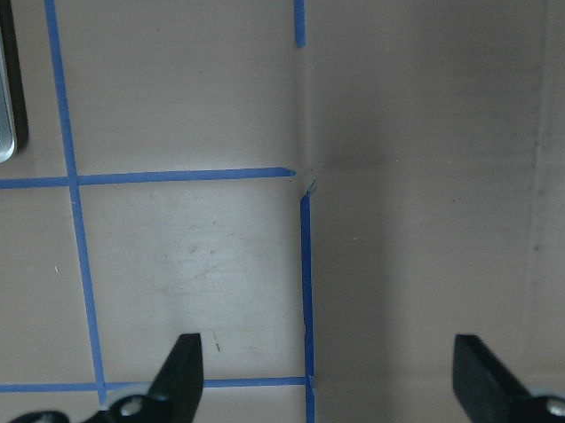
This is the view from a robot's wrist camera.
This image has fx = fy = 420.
What is the depth value of pixel (257, 282)?
a) 47.4 cm
b) 98.8 cm
c) 205.5 cm
a
Between pixel (194, 167) and pixel (86, 316), what's the distance?
a) 46.4 cm
b) 22.2 cm
c) 10.6 cm
d) 97.2 cm
b
checking depth order, pixel (86, 316) or pixel (293, 19) nearer the camera?
a) pixel (86, 316)
b) pixel (293, 19)
b
Report the point-to-point distance between pixel (257, 282) and pixel (293, 19).
a) 55.6 cm
b) 28.2 cm
c) 109.6 cm
b
If I'm looking through this camera, how far away is pixel (194, 167)?
a) 44.6 cm
b) 123.4 cm
c) 74.2 cm
a
Say the depth of pixel (171, 160).
a) 64.0 cm
b) 44.5 cm
b
Judging from the image, how far is pixel (171, 160) from pixel (139, 255)?
a) 8.1 cm
b) 11.6 cm
c) 4.0 cm
d) 5.7 cm
b
How far does pixel (477, 287) lie from the point of view of this shot?
a) 93.5 cm
b) 46.1 cm
b
